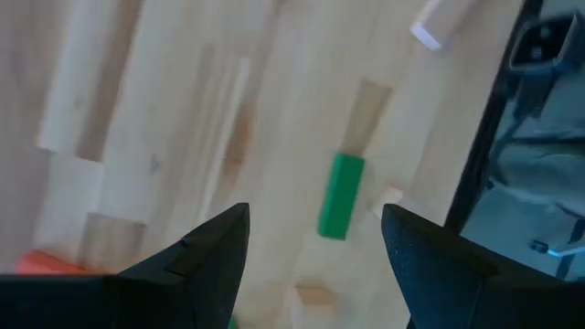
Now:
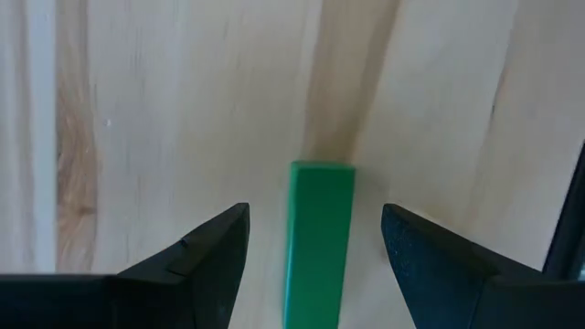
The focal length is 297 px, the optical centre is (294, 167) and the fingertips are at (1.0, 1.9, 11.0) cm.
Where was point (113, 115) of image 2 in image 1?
[263, 113]
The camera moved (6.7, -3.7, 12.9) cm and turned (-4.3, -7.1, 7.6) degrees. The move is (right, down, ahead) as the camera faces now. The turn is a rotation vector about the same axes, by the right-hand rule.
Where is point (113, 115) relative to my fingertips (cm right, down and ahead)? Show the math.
Same point in image 1: (263, 113)
Lens distortion: small
Corrected for the turn = (263, 113) rotated by (4.3, 7.1, -7.6) degrees = (291, 92)
Shift in x = 291 - 113 = 178 px
Pixels from centre = 291 - 294 = -3 px
Depth = (focal length × move right - pixels from centre × move ahead) / shift = (297 × 6.7 - (-3) × 12.9) / 178 = (1989.9 - (-38.7)) / 178 = 2028.6 / 178 = 11.4 cm
Right of the camera = (x - centre x) × depth / focal length = (113 - 294) × 11.4 / 297 = -6.9 cm
Down from the camera = (y - centre y) × depth / focal length = (115 - 167) × 11.4 / 297 = -2.0 cm
Offset = (right, down, depth) - fingertips = (-6.9, -2.0, 11.4) - (1.0, 1.9, 11.0) = (-7.9, -3.9, 0.4) cm
Between the fingers? no
